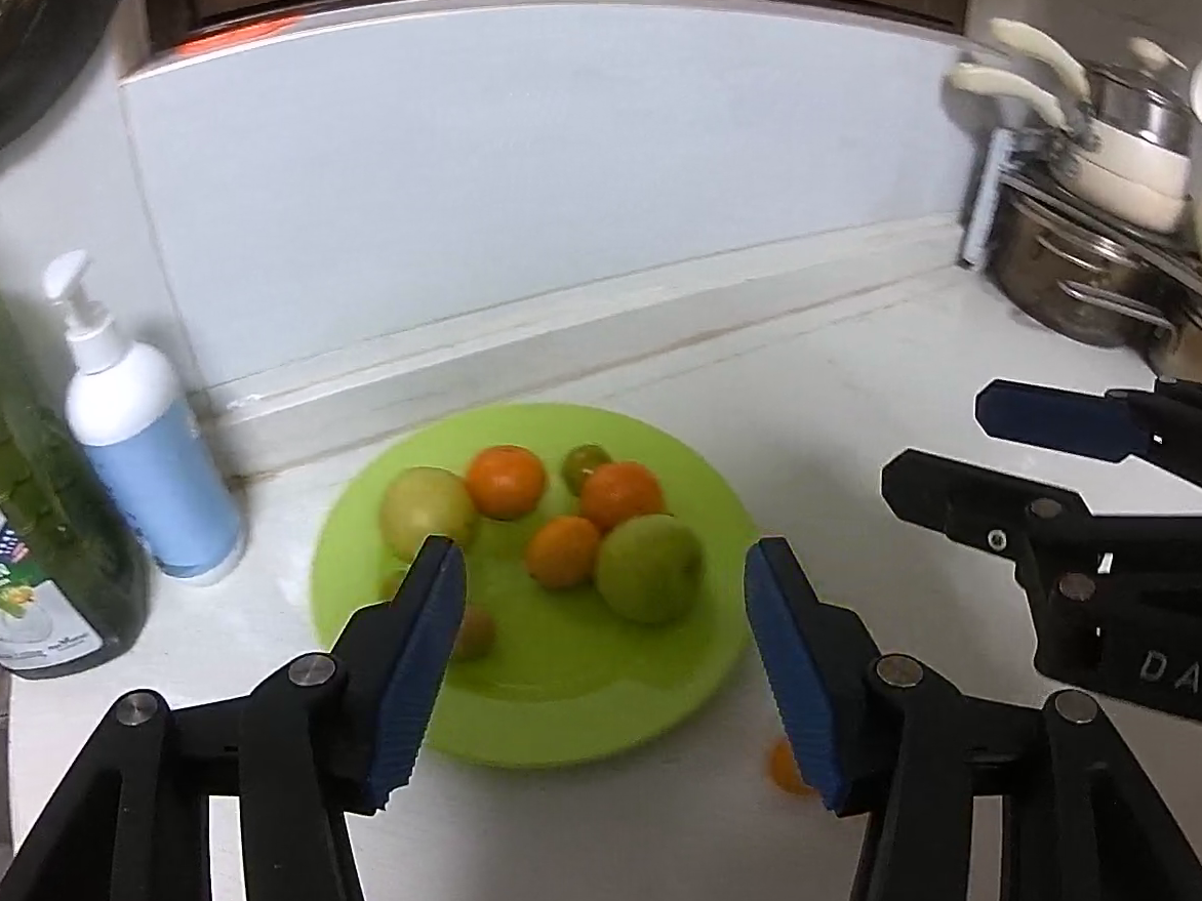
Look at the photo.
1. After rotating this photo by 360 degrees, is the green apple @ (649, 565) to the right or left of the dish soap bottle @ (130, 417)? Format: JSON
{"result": "right"}
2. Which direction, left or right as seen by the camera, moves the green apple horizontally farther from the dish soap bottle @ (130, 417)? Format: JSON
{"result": "right"}
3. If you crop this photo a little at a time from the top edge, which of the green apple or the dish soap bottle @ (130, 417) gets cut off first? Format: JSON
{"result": "the dish soap bottle"}
